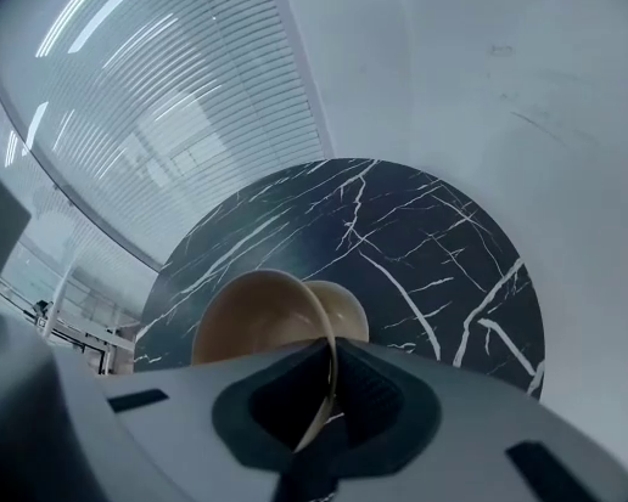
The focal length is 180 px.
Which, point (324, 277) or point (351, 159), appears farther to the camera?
point (351, 159)

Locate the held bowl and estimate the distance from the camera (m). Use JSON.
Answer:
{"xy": [258, 314], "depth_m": 0.151}

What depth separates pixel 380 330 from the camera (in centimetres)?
20.5

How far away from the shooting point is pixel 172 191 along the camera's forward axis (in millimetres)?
622

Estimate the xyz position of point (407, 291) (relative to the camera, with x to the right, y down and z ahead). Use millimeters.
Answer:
(121, 54, 220)

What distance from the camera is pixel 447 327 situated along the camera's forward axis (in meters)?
0.18

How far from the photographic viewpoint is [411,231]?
269 mm

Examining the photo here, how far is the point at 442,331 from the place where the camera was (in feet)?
0.58

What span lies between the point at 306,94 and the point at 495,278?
584 mm

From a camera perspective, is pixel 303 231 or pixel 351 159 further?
pixel 351 159

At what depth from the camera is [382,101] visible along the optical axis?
0.41 m

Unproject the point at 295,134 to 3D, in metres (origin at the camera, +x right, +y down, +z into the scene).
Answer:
(-0.064, -0.366, 0.519)

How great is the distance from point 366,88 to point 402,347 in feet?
1.94

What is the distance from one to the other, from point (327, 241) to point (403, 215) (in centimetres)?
14.0

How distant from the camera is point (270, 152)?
56.1 centimetres

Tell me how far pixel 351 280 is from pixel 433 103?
0.53 m

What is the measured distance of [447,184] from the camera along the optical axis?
0.989 ft

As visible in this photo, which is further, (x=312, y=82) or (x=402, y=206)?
(x=312, y=82)
